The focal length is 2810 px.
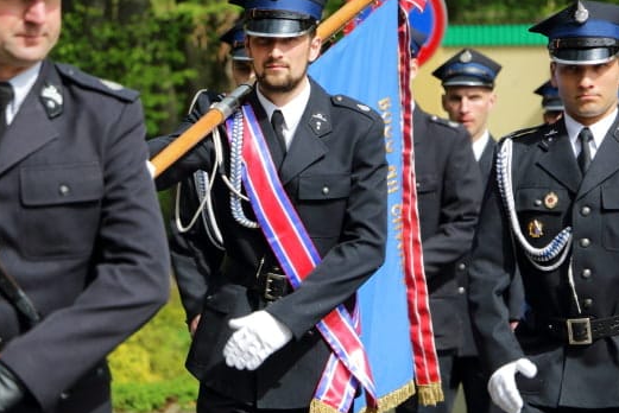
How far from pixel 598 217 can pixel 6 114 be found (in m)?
3.89

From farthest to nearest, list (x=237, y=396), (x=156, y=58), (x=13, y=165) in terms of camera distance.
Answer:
(x=156, y=58) > (x=237, y=396) > (x=13, y=165)

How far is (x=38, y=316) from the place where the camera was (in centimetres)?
684

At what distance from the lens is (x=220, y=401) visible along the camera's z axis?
1032cm

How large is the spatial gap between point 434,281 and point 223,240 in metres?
3.97

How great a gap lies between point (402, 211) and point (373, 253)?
236cm

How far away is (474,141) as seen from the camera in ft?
51.8

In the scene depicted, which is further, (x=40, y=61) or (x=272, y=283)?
(x=272, y=283)

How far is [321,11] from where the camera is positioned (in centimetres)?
1095

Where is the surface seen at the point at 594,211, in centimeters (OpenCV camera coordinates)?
(105, 2, 1040)

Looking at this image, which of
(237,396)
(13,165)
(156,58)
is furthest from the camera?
(156,58)

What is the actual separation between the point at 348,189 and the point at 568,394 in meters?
1.11

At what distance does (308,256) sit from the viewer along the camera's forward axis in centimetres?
1021

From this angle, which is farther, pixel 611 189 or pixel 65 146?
pixel 611 189

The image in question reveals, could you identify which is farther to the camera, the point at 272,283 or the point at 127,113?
the point at 272,283

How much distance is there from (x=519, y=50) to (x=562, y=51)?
19.1m

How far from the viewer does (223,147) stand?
34.7 ft

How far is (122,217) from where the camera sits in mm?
6946

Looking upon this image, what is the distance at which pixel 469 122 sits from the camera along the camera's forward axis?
52.1 ft

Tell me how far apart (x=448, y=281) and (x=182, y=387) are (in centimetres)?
546

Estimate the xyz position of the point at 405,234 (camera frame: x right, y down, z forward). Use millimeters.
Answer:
(427, 124, 12472)

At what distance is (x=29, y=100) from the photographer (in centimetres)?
697

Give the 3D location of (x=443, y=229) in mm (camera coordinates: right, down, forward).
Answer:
(687, 119, 14394)
